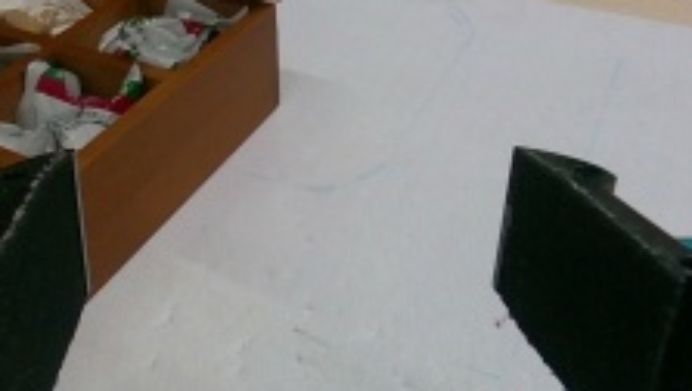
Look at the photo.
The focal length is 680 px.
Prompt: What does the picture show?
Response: An open black gripper is over a white surface beside a brown divided box holding crumpled white packets with red and green markings.

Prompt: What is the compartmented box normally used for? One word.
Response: Storage

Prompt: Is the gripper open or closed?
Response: It is open.

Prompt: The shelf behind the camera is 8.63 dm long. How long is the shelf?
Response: The shelf is 8.63 dm long.

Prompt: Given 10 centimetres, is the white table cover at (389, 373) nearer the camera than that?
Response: nope

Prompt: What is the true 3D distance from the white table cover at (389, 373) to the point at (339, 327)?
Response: 2.3 centimetres

